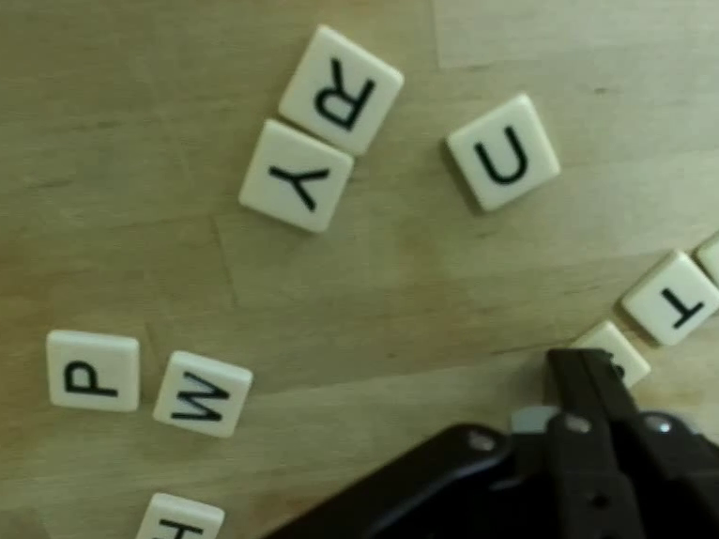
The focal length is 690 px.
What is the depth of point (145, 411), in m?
0.167
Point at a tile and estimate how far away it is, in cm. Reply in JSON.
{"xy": [500, 146], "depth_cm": 14.3}
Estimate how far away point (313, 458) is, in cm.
18.0
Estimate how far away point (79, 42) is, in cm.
12.8
